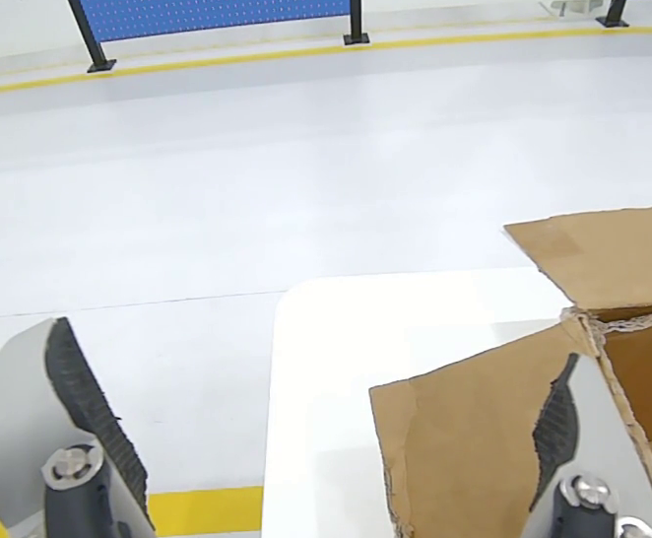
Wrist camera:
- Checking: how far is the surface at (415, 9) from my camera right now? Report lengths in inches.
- About 106.8in.
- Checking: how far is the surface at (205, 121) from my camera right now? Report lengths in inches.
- About 86.3in.
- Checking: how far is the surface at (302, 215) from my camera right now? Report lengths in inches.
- About 65.6in.
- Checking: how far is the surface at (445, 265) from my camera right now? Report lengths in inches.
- About 57.4in.
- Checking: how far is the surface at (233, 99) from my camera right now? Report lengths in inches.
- About 92.3in.
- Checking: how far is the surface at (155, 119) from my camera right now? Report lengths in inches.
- About 88.3in.
